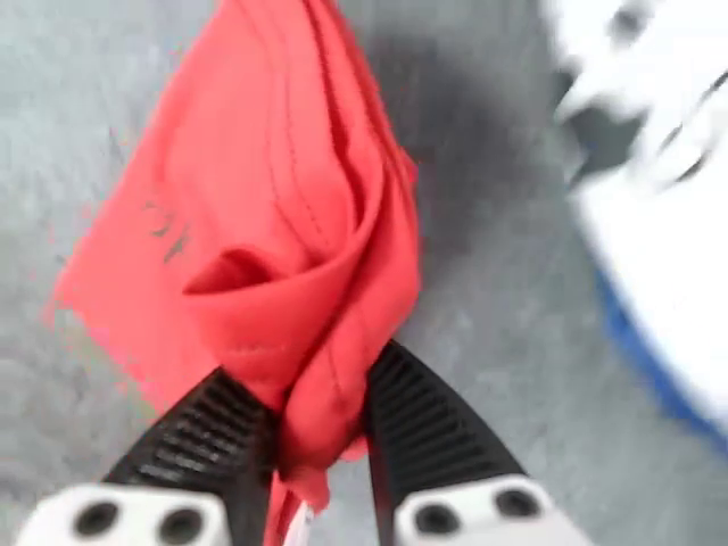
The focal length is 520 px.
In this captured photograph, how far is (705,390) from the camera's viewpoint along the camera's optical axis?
0.156 meters

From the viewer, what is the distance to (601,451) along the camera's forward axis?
206 mm

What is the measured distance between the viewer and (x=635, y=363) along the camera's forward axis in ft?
0.596

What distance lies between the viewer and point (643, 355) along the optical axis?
0.582ft

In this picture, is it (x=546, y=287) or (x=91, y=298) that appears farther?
(x=91, y=298)

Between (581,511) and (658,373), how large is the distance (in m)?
0.073

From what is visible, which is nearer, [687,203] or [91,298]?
[687,203]

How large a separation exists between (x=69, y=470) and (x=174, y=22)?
215 millimetres

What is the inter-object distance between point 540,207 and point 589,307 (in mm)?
43

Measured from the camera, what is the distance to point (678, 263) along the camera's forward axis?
151mm

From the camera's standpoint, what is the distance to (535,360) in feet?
0.671

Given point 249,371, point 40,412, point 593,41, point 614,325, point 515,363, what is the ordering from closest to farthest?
point 249,371 → point 593,41 → point 614,325 → point 515,363 → point 40,412

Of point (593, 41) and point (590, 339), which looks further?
point (590, 339)

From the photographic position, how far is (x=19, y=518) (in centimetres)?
26.6

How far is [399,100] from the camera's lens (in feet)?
0.645

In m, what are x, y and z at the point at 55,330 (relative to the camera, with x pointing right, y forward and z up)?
(-0.142, 0.243, -0.030)

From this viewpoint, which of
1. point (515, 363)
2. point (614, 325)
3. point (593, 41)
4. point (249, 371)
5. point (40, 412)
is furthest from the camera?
point (40, 412)

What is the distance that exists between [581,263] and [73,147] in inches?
8.45

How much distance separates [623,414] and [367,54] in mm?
171

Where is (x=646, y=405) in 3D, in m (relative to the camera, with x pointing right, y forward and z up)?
(0.111, 0.200, -0.054)

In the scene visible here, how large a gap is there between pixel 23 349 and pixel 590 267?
256mm

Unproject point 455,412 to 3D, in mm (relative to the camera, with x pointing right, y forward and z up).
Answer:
(19, 100, -28)

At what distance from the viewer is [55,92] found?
22.1cm
